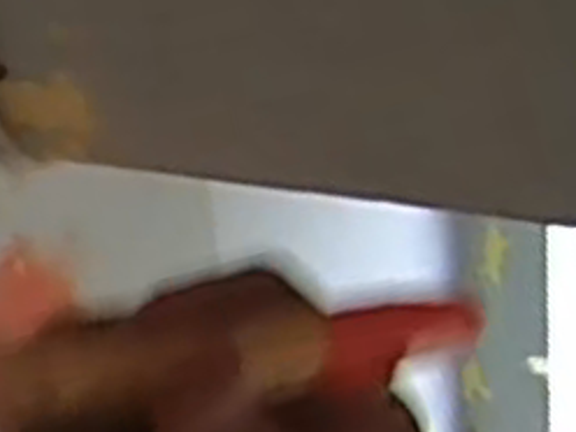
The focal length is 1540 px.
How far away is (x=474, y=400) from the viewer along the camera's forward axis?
5.378ft

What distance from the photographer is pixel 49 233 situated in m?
0.714

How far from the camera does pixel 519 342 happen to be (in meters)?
1.604

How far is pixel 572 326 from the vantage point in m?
2.740

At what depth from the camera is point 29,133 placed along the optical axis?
615 millimetres

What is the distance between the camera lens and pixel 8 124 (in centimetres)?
61.5

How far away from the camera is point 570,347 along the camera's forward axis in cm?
279.9

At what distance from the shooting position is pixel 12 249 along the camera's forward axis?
0.674m

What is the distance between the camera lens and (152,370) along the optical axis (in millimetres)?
309
